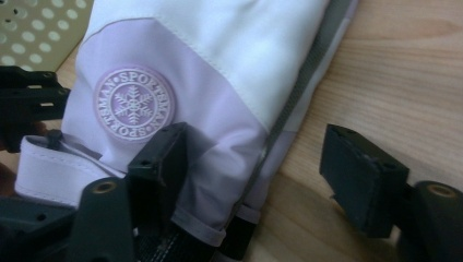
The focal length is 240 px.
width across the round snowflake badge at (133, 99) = 2.9 cm.
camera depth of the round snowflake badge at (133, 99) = 9.4 cm.
